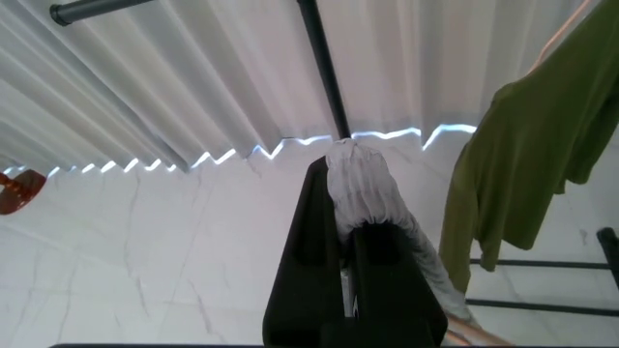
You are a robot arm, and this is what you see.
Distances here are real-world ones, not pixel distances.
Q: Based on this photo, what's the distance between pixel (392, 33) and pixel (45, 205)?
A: 2.40 m.
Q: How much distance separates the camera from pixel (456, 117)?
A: 1.42 m.
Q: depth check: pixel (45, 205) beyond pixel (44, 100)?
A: Yep.
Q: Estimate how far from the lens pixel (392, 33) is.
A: 1.13 m.
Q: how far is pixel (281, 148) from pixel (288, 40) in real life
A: 0.68 m.
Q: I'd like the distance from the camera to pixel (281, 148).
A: 1.76 m.
